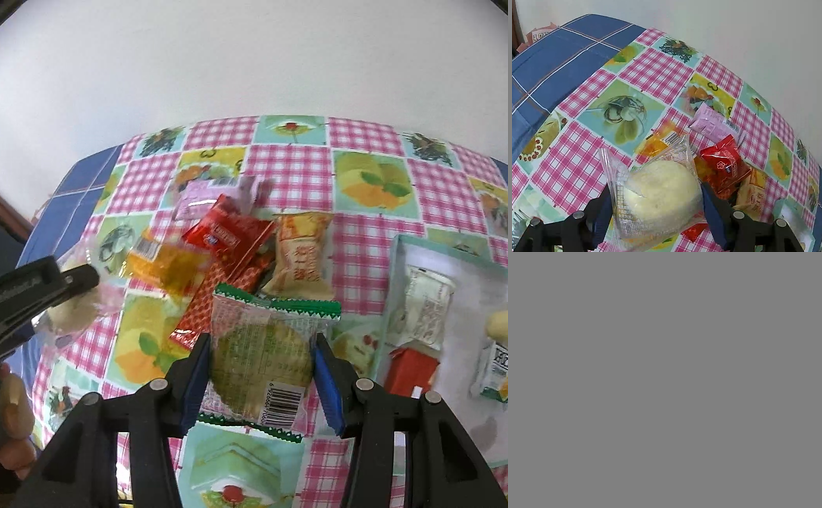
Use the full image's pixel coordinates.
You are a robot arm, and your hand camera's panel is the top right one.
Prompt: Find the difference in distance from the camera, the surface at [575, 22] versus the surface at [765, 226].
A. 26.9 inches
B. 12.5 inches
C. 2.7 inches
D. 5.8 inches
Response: B. 12.5 inches

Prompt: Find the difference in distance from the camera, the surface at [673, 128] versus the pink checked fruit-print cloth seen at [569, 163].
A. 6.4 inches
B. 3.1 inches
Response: B. 3.1 inches

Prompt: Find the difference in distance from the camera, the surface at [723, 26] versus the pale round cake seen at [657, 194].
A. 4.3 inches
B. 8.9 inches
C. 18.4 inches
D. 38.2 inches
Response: B. 8.9 inches

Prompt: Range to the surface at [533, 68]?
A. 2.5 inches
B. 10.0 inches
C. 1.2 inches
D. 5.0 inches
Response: B. 10.0 inches

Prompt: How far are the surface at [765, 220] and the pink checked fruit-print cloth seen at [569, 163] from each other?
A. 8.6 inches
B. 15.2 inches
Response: B. 15.2 inches

